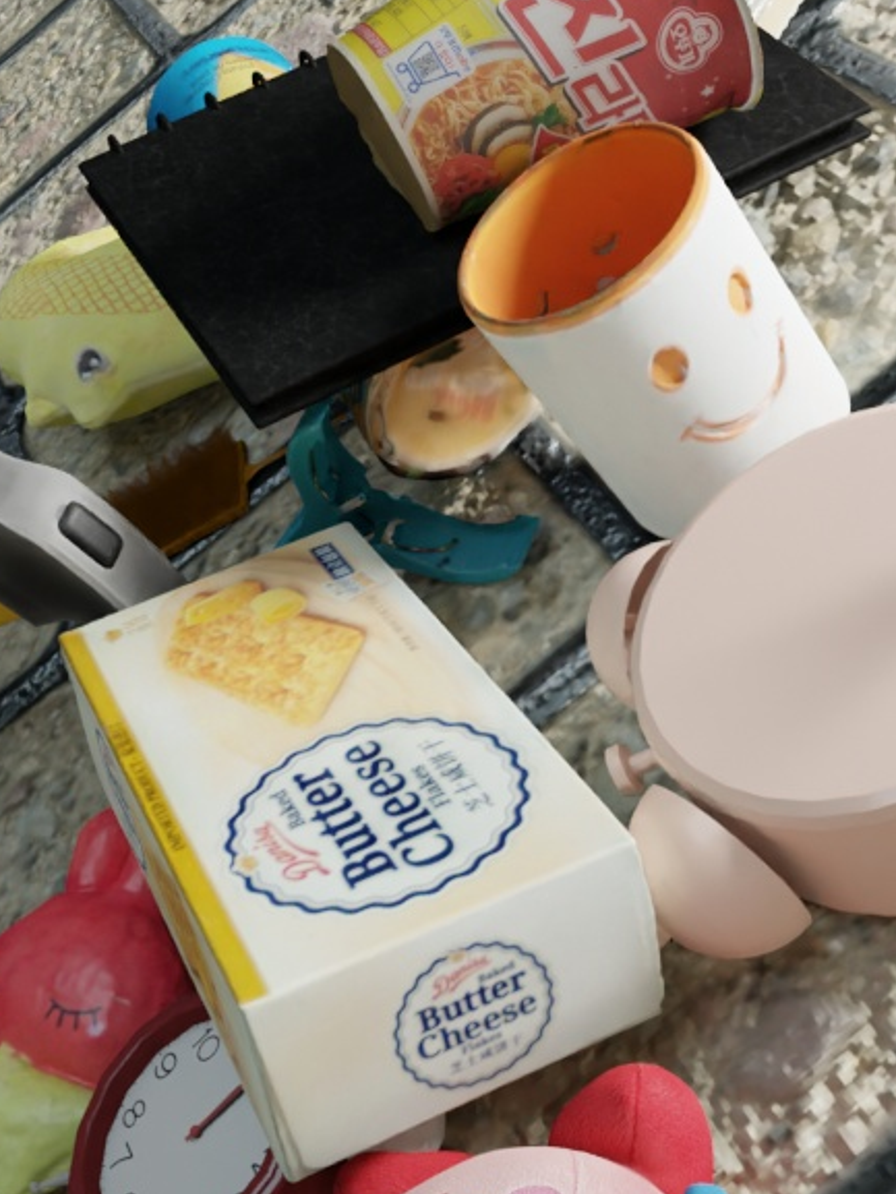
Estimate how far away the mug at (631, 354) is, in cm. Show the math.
Edge pixels: (536, 164), (750, 468)
Real span ~ 11.3 cm
Span in the image = sqrt((750 - 536)**2 + (468 - 164)**2) = 372 px
Focal length ~ 1900 px
Depth = focal length * real span / span in the image = 1900 * 11.3 / 372 = 57.7 cm
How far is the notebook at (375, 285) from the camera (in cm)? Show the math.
Edge pixels: (184, 331), (785, 45)
Real span ~ 23.3 cm
Span in the image = sqrt((785 - 184)**2 + (331 - 45)**2) = 666 px
Depth = focal length * real span / span in the image = 1900 * 23.3 / 666 = 66.5 cm
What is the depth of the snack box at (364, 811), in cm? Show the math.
Edge pixels: (248, 562), (497, 1089)
Real span ~ 16.4 cm
Span in the image = sqrt((497 - 248)**2 + (1089 - 562)**2) = 583 px
Depth = focal length * real span / span in the image = 1900 * 16.4 / 583 = 53.4 cm
